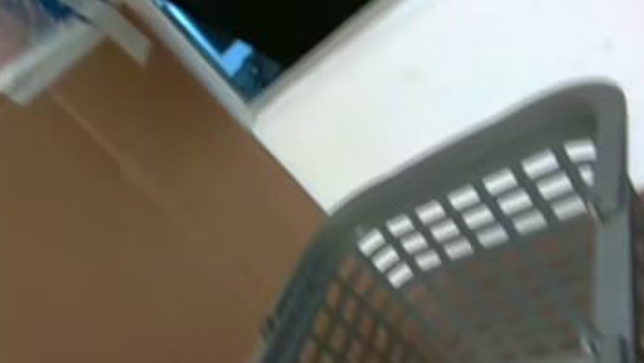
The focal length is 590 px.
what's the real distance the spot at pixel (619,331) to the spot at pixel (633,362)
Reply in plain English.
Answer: The vector from the spot at pixel (619,331) to the spot at pixel (633,362) has a length of 0.6 inches.
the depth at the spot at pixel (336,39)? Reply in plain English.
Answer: Looking through the camera, the spot at pixel (336,39) is about 31.2 inches away.
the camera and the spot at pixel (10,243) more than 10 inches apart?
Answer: yes
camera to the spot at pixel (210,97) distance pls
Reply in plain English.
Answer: Measured from the camera, the spot at pixel (210,97) is 33.3 inches away.
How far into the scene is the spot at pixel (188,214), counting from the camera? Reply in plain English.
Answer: In camera coordinates, the spot at pixel (188,214) has a depth of 28.3 inches.
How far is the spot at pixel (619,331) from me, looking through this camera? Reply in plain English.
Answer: Seen from the camera, the spot at pixel (619,331) lies at a depth of 10.5 inches.
